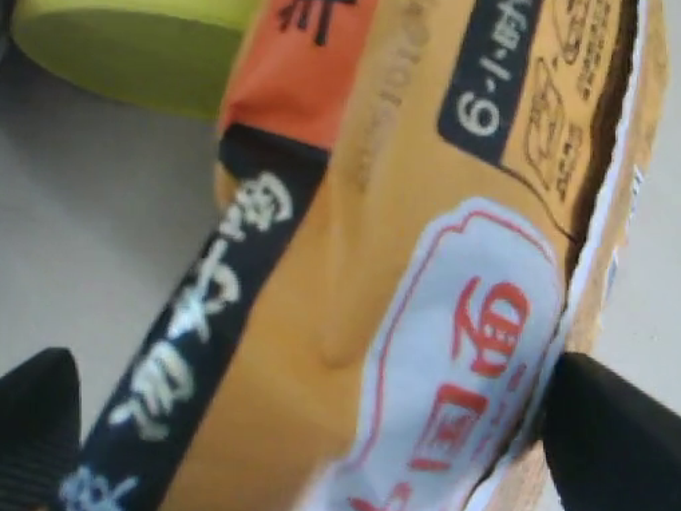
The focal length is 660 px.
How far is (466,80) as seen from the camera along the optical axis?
0.271 feet

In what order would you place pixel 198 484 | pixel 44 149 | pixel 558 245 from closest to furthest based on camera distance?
1. pixel 198 484
2. pixel 558 245
3. pixel 44 149

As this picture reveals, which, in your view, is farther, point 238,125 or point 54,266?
point 54,266

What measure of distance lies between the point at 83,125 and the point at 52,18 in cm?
5.1

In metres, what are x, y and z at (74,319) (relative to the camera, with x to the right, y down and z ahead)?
(-0.064, 0.015, 0.160)

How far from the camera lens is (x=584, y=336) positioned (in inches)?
5.17

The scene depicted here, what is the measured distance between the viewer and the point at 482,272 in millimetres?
88

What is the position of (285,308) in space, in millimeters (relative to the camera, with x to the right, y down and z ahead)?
(-6, 6, 76)

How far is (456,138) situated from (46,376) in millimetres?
71

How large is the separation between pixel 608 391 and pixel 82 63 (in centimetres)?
11.6

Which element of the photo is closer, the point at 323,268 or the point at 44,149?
the point at 323,268

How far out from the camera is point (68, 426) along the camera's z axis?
113 millimetres

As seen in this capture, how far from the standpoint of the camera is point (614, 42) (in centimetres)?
11.4

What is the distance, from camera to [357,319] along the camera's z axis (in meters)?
0.078

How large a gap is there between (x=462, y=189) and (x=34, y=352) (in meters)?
0.119

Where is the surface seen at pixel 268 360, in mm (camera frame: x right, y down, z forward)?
(-8, 12, 75)

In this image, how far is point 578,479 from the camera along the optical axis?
0.358 ft

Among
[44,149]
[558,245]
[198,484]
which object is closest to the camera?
[198,484]

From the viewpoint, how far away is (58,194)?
6.27 inches

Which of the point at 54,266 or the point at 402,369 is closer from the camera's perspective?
the point at 402,369

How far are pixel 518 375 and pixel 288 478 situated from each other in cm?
3.9

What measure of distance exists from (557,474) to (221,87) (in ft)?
0.324

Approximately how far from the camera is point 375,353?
7.9cm
